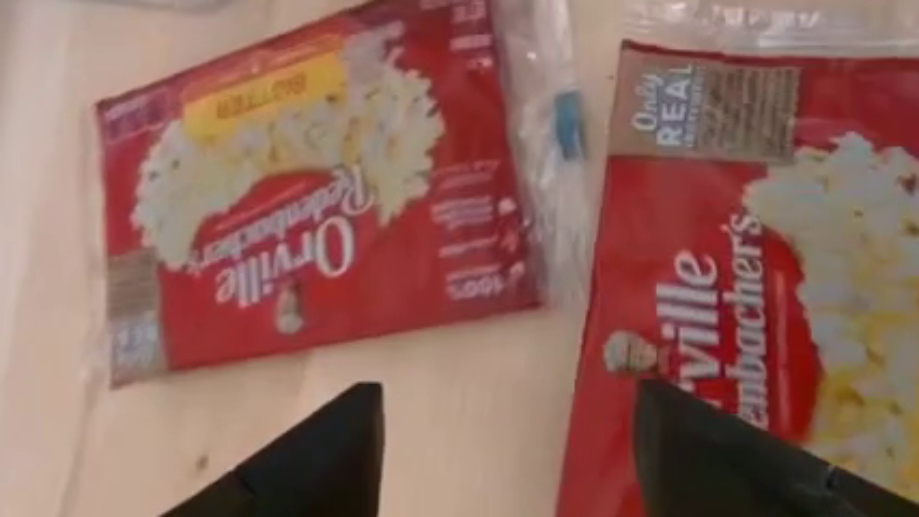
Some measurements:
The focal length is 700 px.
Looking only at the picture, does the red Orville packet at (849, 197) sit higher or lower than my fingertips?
higher
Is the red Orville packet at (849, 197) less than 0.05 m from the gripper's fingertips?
no
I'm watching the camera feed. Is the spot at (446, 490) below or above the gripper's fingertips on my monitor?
below
